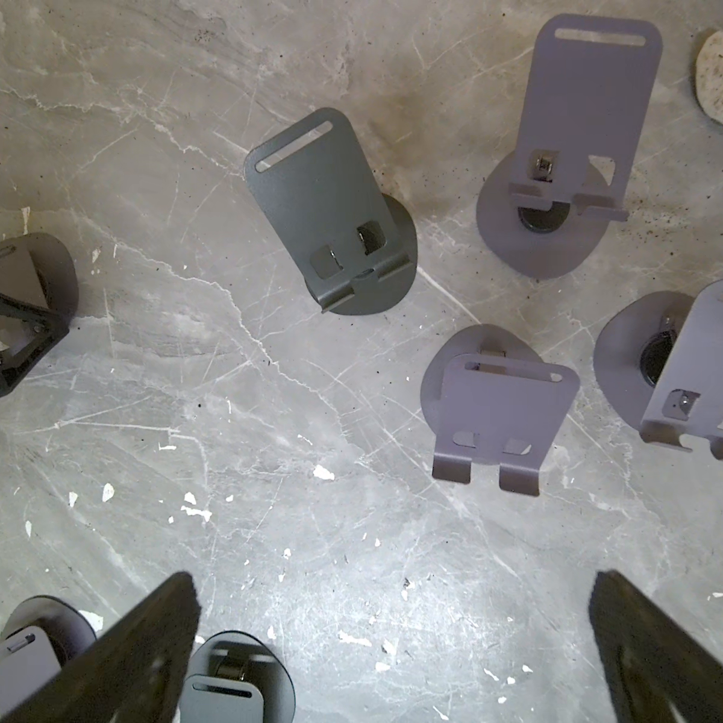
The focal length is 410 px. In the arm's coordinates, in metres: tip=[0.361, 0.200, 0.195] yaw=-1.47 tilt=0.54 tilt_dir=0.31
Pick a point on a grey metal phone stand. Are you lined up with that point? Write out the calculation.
Grey metal phone stand: pixel (344, 229)
Spot straight below the gripper: (423, 462)
Gap right in the image ≈ -0.039 m
Gap up in the image ≈ 0.127 m
Image right, in the arm's axes = (cos(yaw), sin(yaw)) = (cos(-1.47), sin(-1.47)) = (0.101, -0.995)
Image up, in the arm's axes = (-sin(yaw), cos(yaw)) = (0.995, 0.101)
Move = gap right * image right + gap up * image up = -0.039 * (0.101, -0.995) + 0.127 * (0.995, 0.101) = (0.122, 0.052) m
Target = tip + move = (0.361, 0.200) + (0.122, 0.052) = (0.483, 0.252) m
Distance to move = sqrt(0.122^2 + 0.052^2) = 0.133 m
Lined up (within 0.02 m)? 0.133 >= 0.02, so no
